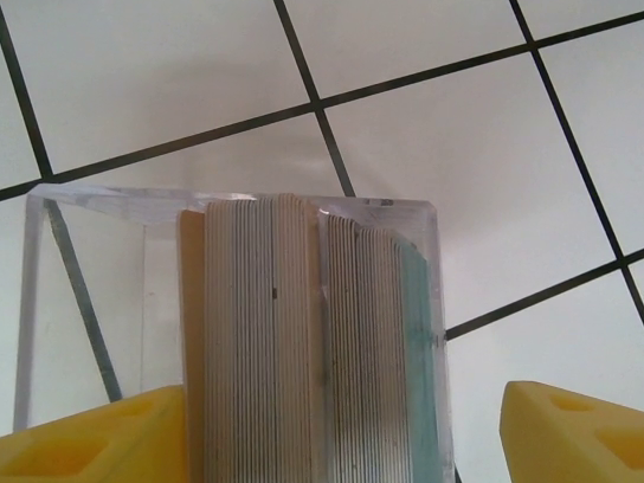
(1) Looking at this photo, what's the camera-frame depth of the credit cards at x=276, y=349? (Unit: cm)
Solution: 9 cm
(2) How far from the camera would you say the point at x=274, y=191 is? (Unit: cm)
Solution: 17 cm
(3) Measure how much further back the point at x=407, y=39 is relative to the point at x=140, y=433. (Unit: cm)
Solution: 12 cm
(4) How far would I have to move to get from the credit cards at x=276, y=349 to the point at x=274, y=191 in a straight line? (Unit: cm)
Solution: 10 cm
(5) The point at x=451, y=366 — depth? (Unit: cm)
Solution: 17 cm
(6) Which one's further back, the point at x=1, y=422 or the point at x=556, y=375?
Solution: The point at x=556, y=375
